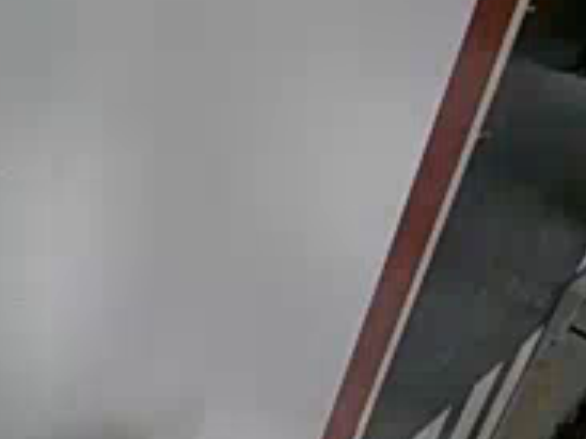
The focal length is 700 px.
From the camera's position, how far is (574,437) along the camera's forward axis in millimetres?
9561

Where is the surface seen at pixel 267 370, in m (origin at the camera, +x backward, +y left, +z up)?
(-0.429, 0.017, -0.092)

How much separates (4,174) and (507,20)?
2760 mm

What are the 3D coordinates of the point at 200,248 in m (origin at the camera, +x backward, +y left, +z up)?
(-0.314, 0.043, -0.013)

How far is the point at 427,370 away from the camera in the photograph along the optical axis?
3.904 metres

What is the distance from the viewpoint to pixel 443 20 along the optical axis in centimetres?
41.0

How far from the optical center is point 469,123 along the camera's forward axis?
286.6 cm

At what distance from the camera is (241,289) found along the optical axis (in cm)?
36.0

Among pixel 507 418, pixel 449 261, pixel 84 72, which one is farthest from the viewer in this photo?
pixel 507 418

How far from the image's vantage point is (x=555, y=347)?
22.035 ft

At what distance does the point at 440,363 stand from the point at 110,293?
392.8 cm

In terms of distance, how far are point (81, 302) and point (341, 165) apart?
0.175 m

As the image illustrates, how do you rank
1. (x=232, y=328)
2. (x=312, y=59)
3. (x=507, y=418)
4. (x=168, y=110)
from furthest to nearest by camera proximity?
1. (x=507, y=418)
2. (x=232, y=328)
3. (x=312, y=59)
4. (x=168, y=110)

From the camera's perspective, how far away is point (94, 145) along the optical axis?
9.24 inches

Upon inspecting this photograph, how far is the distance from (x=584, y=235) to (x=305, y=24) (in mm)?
5766

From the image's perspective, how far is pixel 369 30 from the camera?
351 mm

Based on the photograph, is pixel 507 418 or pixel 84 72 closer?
pixel 84 72

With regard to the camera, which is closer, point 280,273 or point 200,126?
point 200,126

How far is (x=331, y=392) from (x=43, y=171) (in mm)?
365

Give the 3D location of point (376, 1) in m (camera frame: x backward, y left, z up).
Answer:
(-0.345, -0.038, 0.104)

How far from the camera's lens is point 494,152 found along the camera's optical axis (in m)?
3.218

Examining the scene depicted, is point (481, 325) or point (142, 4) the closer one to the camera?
point (142, 4)

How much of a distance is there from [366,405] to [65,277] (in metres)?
3.245
